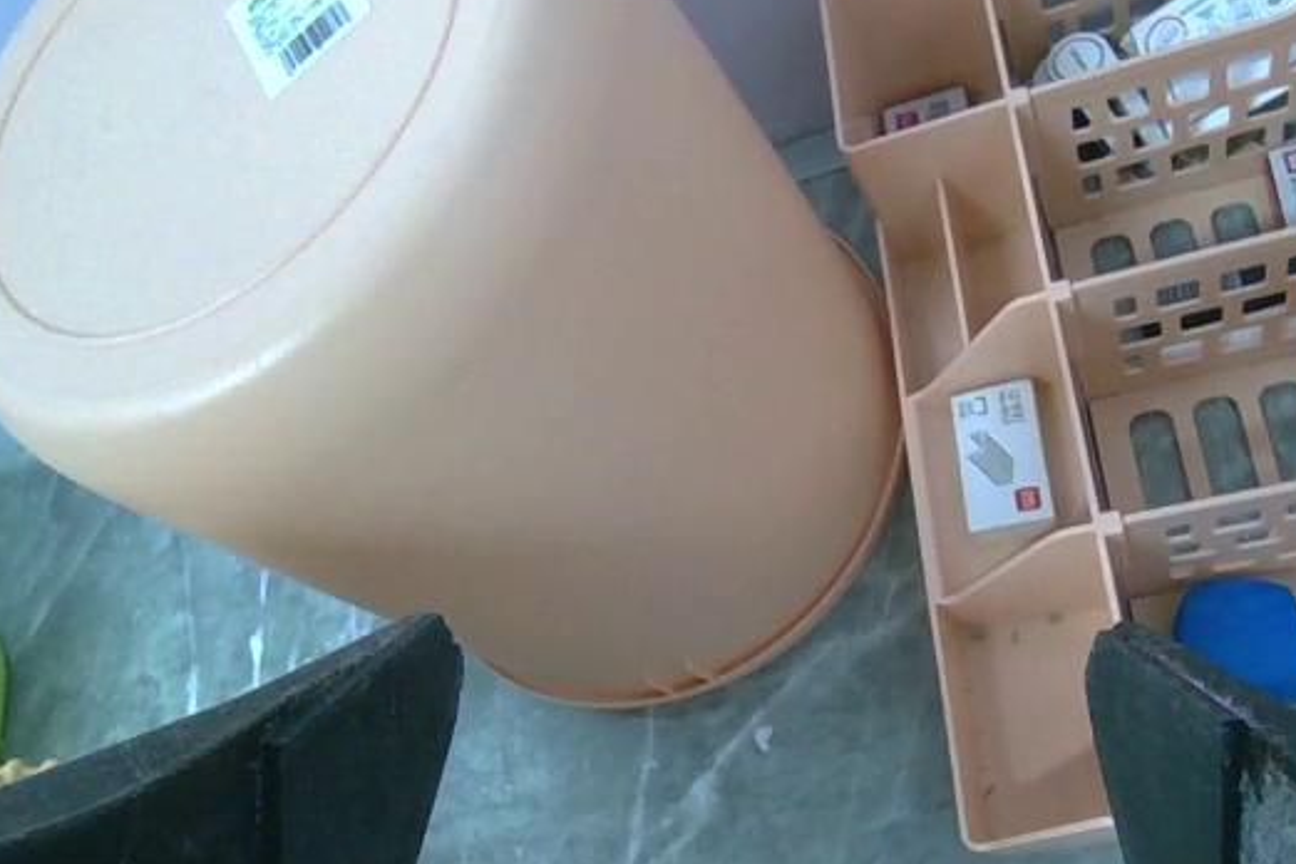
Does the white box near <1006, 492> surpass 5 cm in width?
no
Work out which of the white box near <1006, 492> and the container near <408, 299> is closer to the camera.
container
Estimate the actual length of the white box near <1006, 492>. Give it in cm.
5.4
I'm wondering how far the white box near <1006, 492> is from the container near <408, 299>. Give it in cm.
21.7
